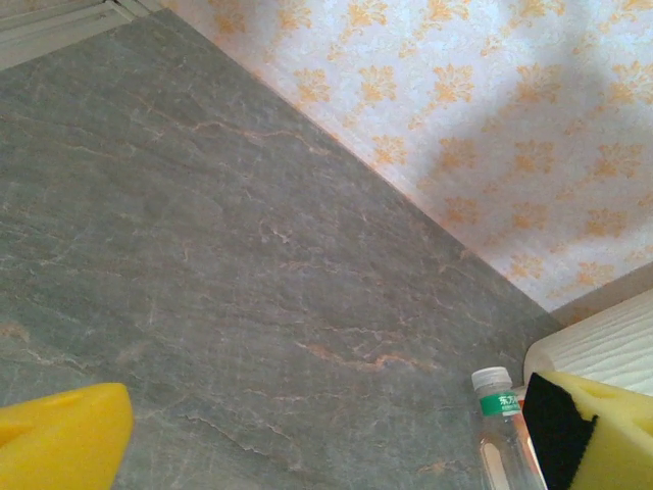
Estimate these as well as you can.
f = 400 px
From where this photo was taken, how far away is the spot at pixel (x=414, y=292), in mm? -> 506 mm
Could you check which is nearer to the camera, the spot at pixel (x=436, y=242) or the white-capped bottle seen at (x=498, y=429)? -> the white-capped bottle seen at (x=498, y=429)
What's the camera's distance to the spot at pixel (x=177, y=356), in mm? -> 311 mm
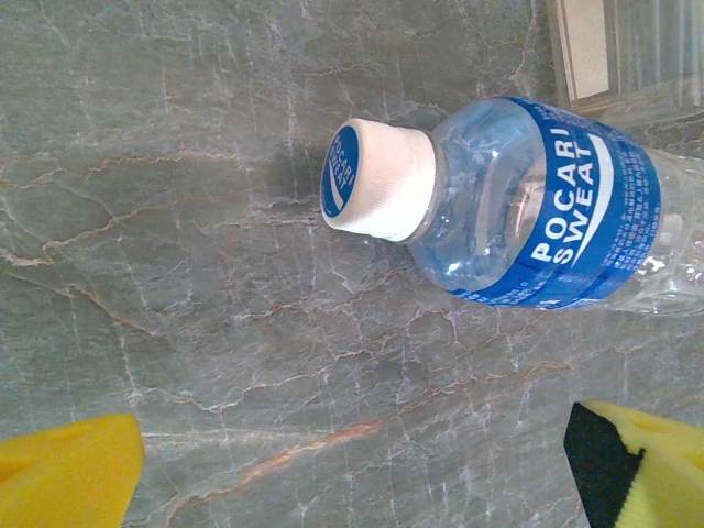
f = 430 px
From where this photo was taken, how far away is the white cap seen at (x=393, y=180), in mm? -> 105 mm
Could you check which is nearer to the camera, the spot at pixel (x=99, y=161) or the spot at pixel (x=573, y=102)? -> the spot at pixel (x=99, y=161)
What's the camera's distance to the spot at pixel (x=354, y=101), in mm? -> 147 mm
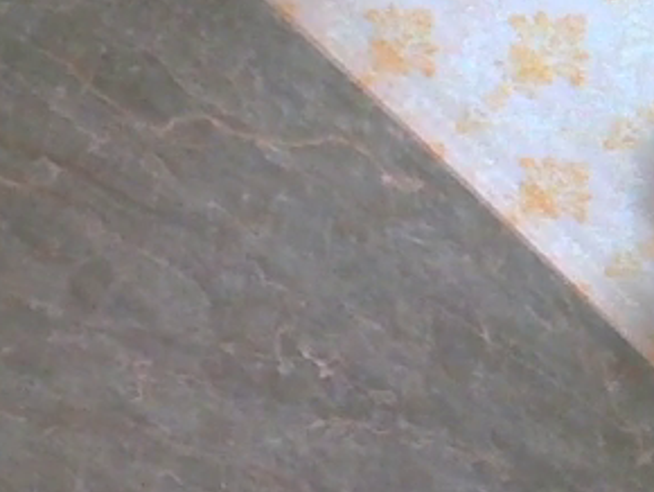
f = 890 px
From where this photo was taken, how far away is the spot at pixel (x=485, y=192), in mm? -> 642 mm
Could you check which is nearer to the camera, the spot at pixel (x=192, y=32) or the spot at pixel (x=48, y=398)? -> the spot at pixel (x=48, y=398)
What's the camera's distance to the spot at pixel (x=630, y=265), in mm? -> 634 mm
